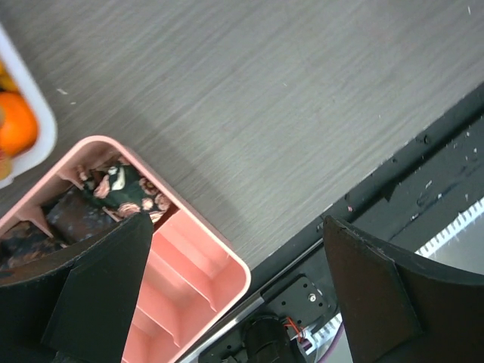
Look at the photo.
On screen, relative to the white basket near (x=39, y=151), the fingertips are lower.
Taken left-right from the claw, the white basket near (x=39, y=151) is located 18 cm left.
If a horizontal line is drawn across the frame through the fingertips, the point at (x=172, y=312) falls below it.
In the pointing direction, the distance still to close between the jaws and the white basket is 11 cm.
